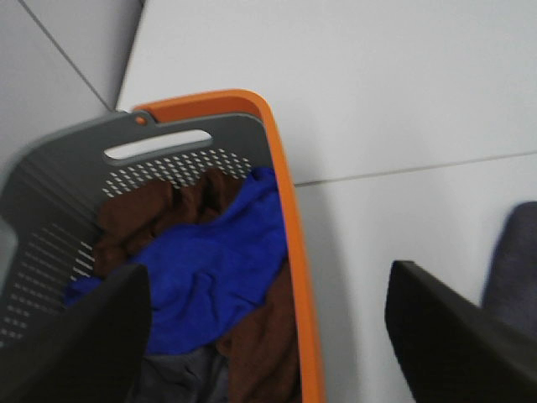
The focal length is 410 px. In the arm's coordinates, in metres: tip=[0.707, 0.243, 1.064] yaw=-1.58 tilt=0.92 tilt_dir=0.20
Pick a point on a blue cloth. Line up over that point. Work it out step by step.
Blue cloth: at (213, 270)
Where the gripper would land: (348, 387)
Offset right in the picture: about -0.127 m
Offset up in the picture: about 0.108 m
Picture right, in the arm's axes = (cos(yaw), sin(yaw)) = (cos(-1.58), sin(-1.58)) = (-0.009, -1.000)
Picture up, in the arm's axes = (-sin(yaw), cos(yaw)) = (1.000, -0.009)
Move = offset right * picture right + offset up * picture up = -0.127 * (-0.009, -1.000) + 0.108 * (1.000, -0.009) = (0.109, 0.126) m
Target = tip + move = (0.707, 0.243) + (0.109, 0.126) = (0.816, 0.369) m
Distance to move = sqrt(0.109^2 + 0.126^2) = 0.167 m
Already lined up (within 0.02 m)? 0.167 >= 0.02, so no
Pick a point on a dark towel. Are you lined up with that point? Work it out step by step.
Dark towel: at (260, 346)
Where the gripper would land: (348, 387)
Offset right in the picture: about -0.067 m
Offset up in the picture: about 0.026 m
Picture right, in the arm's axes = (cos(yaw), sin(yaw)) = (cos(-1.58), sin(-1.58)) = (-0.009, -1.000)
Picture up, in the arm's axes = (-sin(yaw), cos(yaw)) = (1.000, -0.009)
Move = offset right * picture right + offset up * picture up = -0.067 * (-0.009, -1.000) + 0.026 * (1.000, -0.009) = (0.027, 0.067) m
Target = tip + move = (0.707, 0.243) + (0.027, 0.067) = (0.734, 0.310) m
Distance to move = sqrt(0.027^2 + 0.067^2) = 0.072 m
Lined up (within 0.02 m)? 0.072 >= 0.02, so no
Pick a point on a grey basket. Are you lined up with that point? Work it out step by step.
Grey basket: at (56, 185)
Where the gripper would land: (348, 387)
Offset right in the picture: about -0.274 m
Offset up in the picture: about 0.182 m
Picture right, in the arm's axes = (cos(yaw), sin(yaw)) = (cos(-1.58), sin(-1.58)) = (-0.009, -1.000)
Picture up, in the arm's axes = (-sin(yaw), cos(yaw)) = (1.000, -0.009)
Move = offset right * picture right + offset up * picture up = -0.274 * (-0.009, -1.000) + 0.182 * (1.000, -0.009) = (0.184, 0.272) m
Target = tip + move = (0.707, 0.243) + (0.184, 0.272) = (0.891, 0.515) m
Distance to move = sqrt(0.184^2 + 0.272^2) = 0.328 m
Lined up (within 0.02 m)? 0.328 >= 0.02, so no
